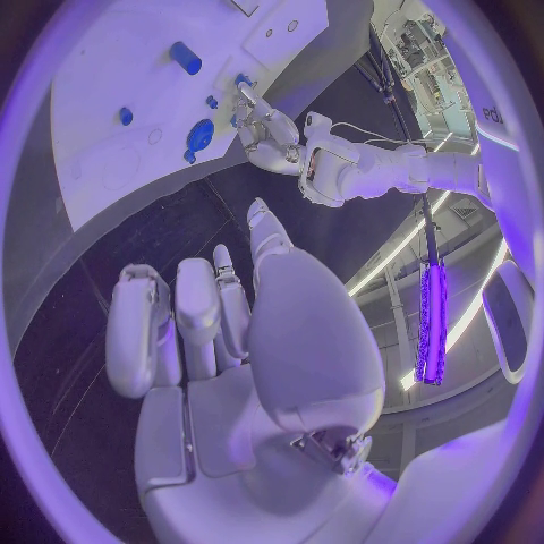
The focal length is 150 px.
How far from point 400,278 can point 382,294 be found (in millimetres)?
628

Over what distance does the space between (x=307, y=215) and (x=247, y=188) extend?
17.56 inches

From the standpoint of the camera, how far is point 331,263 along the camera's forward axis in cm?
116.7

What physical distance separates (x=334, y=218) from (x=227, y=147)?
2.975ft

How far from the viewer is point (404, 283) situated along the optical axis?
2.28 metres

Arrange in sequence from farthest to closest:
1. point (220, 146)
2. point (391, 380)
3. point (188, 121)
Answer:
point (391, 380) > point (220, 146) > point (188, 121)

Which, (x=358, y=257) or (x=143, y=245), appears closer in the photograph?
(x=143, y=245)

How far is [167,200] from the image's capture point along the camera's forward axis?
677 mm

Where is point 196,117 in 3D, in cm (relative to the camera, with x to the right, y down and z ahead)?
(-12.0, -21.0, 19.1)

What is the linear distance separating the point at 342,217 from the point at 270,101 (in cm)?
91.2

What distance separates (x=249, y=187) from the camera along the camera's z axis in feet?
3.13

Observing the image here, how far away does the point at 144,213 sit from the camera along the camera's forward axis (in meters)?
0.59

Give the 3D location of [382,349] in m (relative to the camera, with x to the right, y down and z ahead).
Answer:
(2.036, 1.105, 2.102)

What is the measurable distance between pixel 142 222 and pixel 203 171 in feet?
1.56

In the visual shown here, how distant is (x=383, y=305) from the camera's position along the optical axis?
2.31m

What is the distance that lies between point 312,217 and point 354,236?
37.9cm

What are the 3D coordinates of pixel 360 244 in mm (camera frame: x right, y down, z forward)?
(767, -180, 1102)

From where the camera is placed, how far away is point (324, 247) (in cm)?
112.4

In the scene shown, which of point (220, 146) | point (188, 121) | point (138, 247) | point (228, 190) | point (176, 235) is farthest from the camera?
point (228, 190)

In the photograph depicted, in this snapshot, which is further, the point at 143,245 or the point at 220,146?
the point at 143,245

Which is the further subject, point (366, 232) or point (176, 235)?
point (366, 232)

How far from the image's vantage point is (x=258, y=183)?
3.087 feet

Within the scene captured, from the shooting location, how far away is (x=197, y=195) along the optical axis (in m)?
0.83
